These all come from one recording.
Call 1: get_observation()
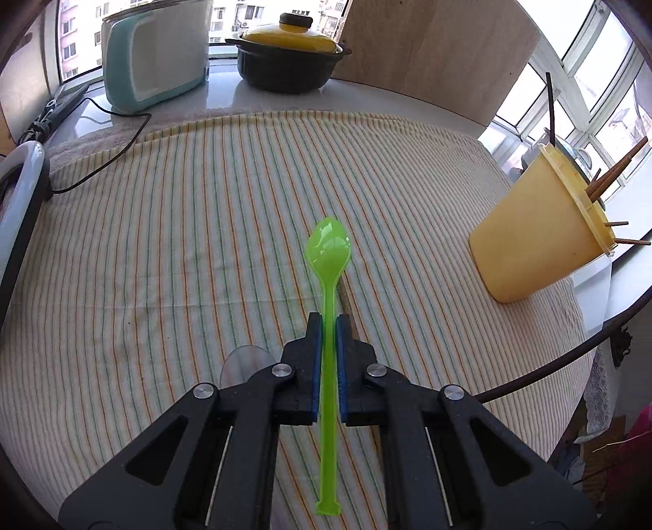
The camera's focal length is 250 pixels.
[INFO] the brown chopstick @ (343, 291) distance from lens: 6.9 inches.
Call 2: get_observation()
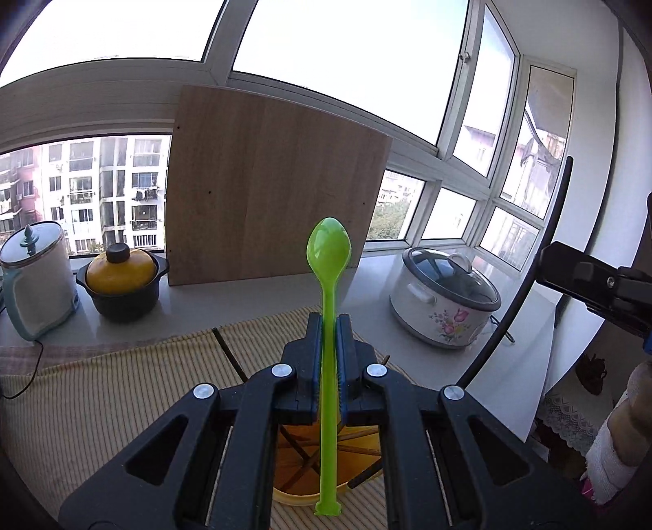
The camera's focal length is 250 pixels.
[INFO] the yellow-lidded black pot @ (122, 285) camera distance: 12.3 inches.
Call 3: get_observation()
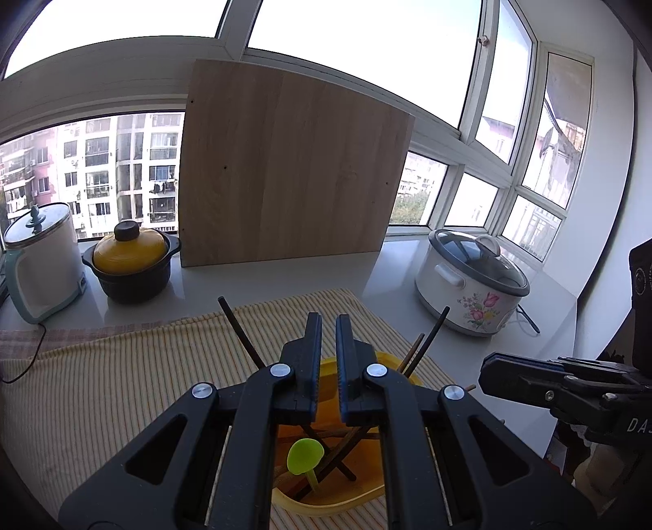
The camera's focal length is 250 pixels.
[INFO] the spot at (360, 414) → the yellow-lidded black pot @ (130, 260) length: 15.8 inches.
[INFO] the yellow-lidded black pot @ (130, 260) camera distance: 12.1 inches.
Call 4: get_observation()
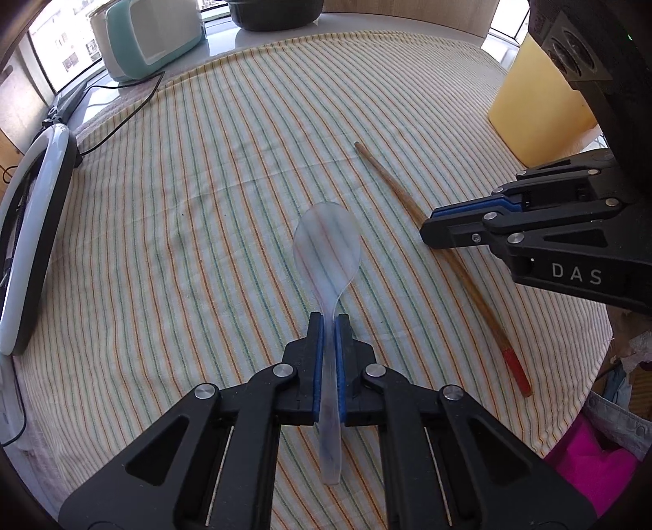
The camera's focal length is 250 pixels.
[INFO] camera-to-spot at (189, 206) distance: 5.6 inches.
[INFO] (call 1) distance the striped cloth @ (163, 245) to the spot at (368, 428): 7.3 inches.
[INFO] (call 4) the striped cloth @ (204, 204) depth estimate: 5.7 inches.
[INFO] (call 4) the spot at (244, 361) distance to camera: 4.6 inches.
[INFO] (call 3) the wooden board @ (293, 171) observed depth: 19.6 inches.
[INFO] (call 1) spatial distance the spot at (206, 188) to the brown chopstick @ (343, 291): 5.4 inches.
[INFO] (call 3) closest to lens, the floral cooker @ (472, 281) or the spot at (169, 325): The spot at (169, 325).
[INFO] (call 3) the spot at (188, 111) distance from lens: 13.1 inches.
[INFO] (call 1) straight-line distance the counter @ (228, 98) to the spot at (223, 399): 13.6 inches.
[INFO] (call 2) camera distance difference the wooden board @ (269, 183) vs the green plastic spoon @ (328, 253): 14.6 inches.
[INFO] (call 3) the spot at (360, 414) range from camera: 2.5 inches.
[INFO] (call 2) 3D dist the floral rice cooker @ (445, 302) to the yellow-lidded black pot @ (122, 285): 23.3 inches.
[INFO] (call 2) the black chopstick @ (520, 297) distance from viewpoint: 3.8 inches.
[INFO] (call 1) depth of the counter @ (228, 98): 10.6 inches.
